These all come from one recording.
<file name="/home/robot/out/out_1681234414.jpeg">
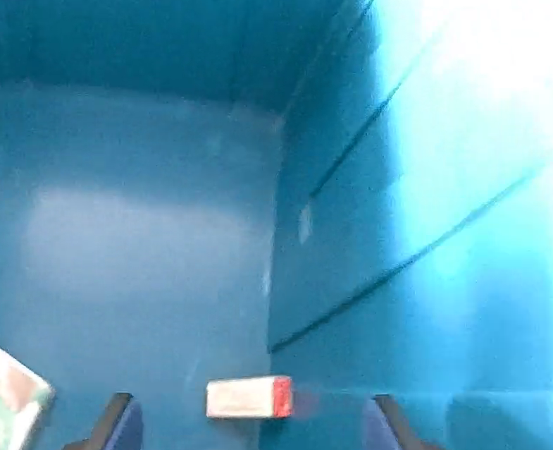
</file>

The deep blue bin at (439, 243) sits 7 in from the camera.
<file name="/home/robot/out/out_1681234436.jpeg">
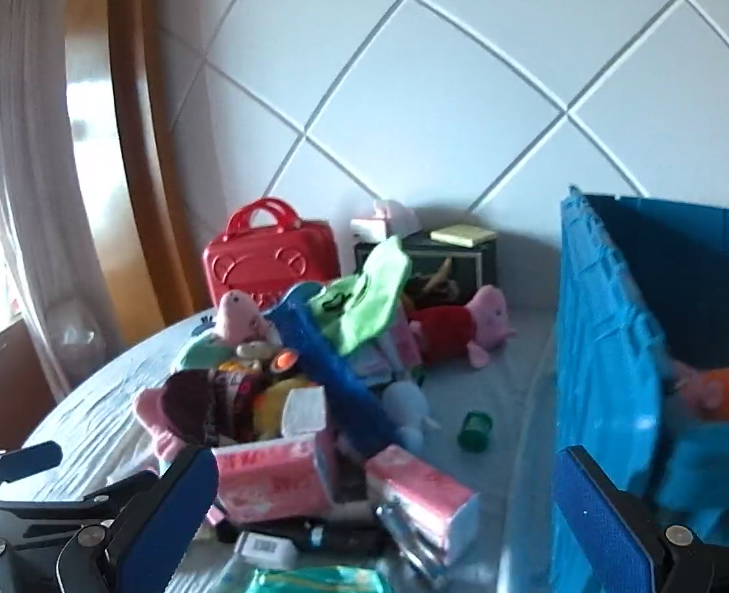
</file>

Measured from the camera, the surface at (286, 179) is 39 in away.
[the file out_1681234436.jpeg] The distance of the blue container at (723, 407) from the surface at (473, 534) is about 16 in.
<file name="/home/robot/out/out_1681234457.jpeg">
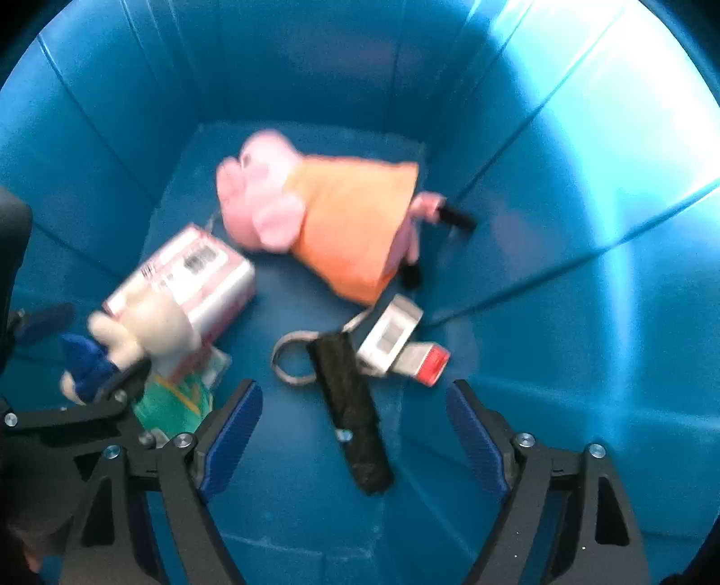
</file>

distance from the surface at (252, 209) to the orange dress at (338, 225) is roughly 3 in
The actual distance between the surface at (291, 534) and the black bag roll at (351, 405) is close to 7 in.
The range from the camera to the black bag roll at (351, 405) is 8 in.
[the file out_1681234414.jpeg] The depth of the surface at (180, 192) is 15 in.
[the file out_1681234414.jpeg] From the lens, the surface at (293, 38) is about 14 in away.
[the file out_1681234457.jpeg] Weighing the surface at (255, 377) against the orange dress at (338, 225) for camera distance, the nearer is the orange dress at (338, 225).
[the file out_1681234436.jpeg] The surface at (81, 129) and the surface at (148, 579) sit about 55 in from each other.
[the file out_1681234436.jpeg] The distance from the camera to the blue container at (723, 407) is 15 in.
